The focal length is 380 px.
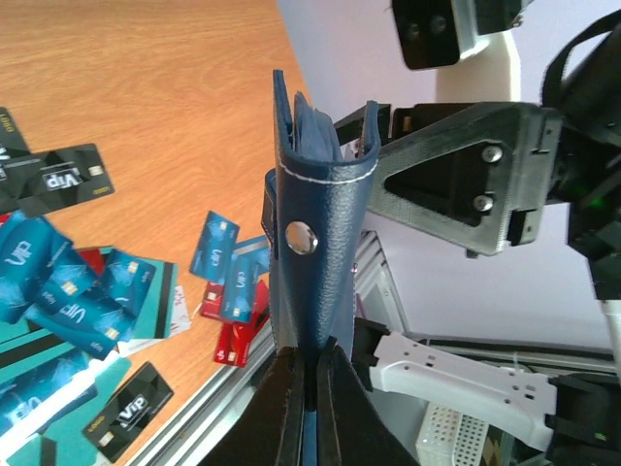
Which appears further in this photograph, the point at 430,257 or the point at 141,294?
the point at 430,257

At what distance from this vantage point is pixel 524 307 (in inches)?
27.44

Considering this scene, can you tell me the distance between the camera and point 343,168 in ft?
0.21

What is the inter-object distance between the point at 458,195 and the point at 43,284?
35.2 cm

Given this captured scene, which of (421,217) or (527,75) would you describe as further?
(527,75)

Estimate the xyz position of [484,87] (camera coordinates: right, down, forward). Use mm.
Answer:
(90, -72, 192)

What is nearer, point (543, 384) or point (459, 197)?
point (459, 197)

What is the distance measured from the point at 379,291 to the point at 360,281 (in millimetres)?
78

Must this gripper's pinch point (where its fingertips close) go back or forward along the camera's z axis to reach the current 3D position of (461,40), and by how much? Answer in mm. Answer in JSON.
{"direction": "forward", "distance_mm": 84}

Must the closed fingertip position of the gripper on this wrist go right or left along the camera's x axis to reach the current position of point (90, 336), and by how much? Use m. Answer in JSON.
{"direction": "left", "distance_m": 0.210}

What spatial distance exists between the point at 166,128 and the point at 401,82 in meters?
0.37

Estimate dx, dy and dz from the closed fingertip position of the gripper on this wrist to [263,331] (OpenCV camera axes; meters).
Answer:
(-0.064, 0.112, 0.451)

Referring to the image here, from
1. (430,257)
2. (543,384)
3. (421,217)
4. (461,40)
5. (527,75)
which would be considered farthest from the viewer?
(430,257)

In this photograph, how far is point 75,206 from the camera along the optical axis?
0.37 metres

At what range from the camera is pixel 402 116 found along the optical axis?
22.3 cm

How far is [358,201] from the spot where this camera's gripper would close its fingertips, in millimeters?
48

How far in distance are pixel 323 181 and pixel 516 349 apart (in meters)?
0.81

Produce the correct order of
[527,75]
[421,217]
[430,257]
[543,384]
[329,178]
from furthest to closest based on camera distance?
[430,257], [527,75], [543,384], [421,217], [329,178]

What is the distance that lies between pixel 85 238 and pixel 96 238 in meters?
0.01

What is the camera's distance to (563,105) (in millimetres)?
206

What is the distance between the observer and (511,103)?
0.15 meters

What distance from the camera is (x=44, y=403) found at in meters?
0.33

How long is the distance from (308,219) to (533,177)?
0.14m

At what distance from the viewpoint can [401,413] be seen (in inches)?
31.55

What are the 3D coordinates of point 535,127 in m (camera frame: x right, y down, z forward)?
(0.093, -0.042, 0.154)

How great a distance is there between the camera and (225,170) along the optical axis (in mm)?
513

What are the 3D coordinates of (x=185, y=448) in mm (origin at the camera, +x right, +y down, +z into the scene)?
(-141, 253, 437)
